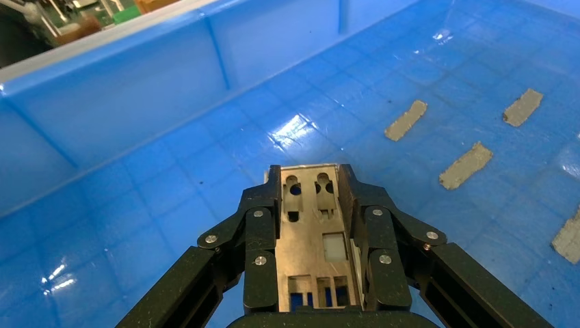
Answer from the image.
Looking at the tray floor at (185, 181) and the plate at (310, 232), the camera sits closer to the plate.
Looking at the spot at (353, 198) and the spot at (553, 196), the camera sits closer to the spot at (353, 198).
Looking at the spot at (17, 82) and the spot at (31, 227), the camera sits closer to the spot at (17, 82).
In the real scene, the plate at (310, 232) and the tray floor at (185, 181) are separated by 9.9 centimeters, point to point.
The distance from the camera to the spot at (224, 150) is 21.7 centimeters.
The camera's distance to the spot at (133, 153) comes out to 22.0 centimeters.
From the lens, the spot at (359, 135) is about 21.7 centimeters away.
